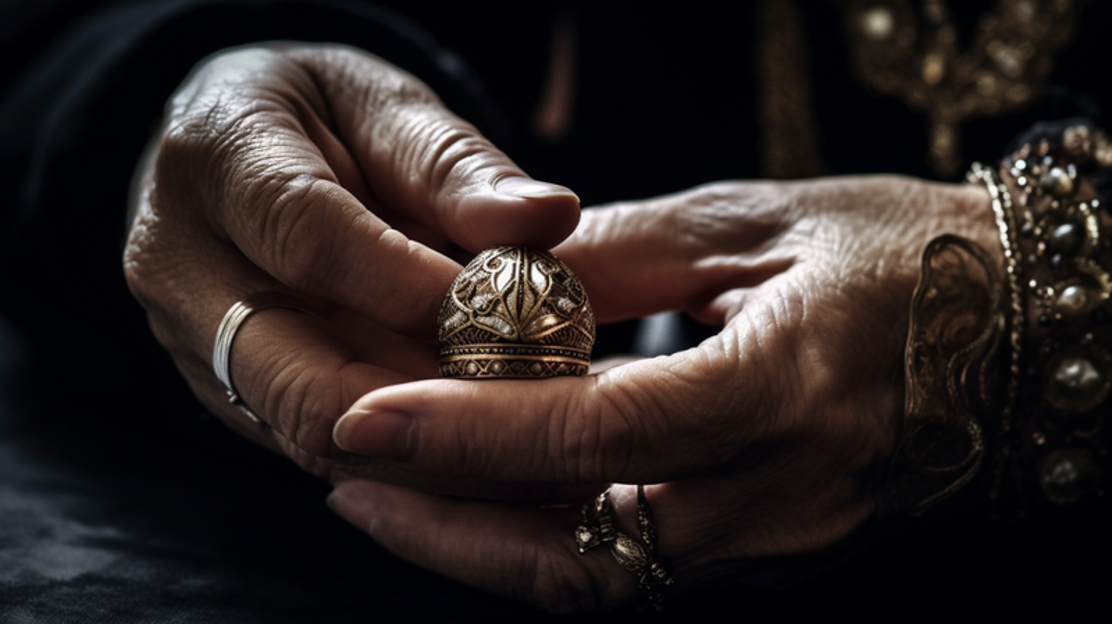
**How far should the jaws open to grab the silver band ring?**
roughly 0.8 inches

